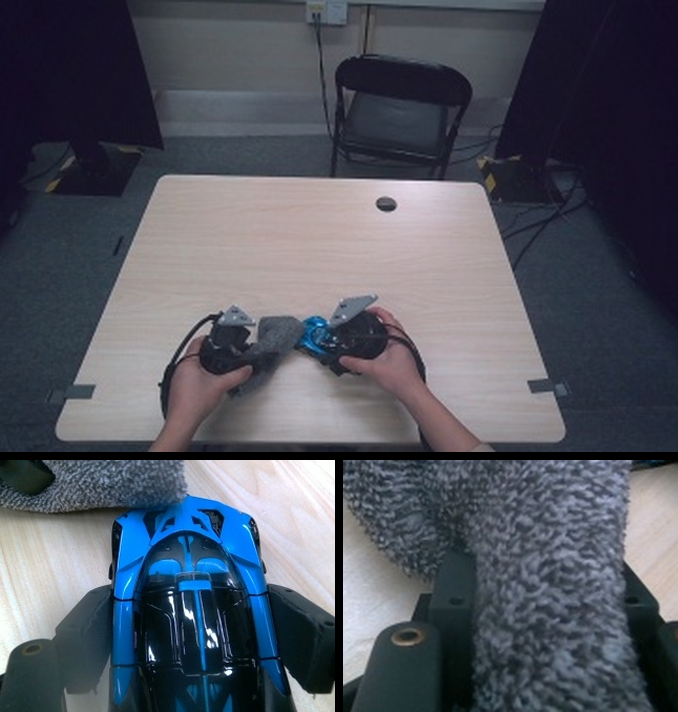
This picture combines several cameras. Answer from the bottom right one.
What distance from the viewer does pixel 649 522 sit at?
0.15 m

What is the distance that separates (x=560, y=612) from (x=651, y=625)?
0.02 m

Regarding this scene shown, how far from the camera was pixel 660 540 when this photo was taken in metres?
0.15

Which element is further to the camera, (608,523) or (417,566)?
(417,566)

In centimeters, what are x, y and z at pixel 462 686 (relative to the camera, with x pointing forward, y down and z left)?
(7.9, 1.9, 0.9)

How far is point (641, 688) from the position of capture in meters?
0.07

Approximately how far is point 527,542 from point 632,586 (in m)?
0.03

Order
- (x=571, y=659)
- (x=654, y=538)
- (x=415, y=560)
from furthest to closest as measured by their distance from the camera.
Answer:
1. (x=654, y=538)
2. (x=415, y=560)
3. (x=571, y=659)

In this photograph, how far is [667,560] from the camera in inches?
5.81

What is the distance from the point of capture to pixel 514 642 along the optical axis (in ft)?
0.22

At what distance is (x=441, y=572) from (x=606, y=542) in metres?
0.03

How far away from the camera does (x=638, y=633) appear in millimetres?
80

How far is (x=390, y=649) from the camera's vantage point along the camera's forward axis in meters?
0.07

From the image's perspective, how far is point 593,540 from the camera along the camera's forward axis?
0.236 feet

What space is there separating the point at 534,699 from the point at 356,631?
2.65 inches

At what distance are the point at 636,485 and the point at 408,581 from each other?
9.3 centimetres

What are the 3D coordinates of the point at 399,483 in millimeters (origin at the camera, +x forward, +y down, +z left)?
(88, -23, 25)

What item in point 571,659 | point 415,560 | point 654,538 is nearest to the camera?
point 571,659

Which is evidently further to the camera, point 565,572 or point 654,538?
point 654,538

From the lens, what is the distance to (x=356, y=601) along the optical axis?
114 millimetres

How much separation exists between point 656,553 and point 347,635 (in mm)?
107

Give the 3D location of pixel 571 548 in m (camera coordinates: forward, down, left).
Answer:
(0.071, -0.007, -0.011)
